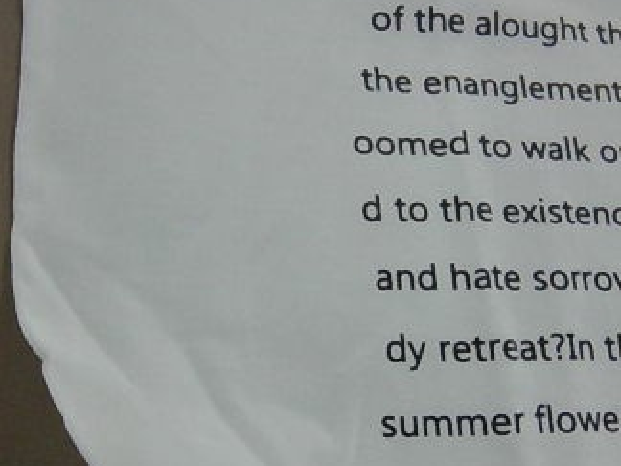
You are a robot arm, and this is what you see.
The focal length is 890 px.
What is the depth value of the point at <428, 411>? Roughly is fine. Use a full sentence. The range from the camera to the point at <428, 411> is 270 millimetres.
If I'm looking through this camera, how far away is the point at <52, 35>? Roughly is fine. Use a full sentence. The camera is separated from the point at <52, 35> by 275 millimetres.
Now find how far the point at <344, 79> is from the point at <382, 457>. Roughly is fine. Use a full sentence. The straight-line distance between the point at <382, 457> and the point at <344, 79> is 122 millimetres.
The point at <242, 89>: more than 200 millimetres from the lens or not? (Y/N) Y
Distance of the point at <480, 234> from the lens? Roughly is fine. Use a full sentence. From where the picture was taken, the point at <480, 234> is about 293 millimetres away.
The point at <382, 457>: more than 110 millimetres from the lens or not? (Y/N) Y
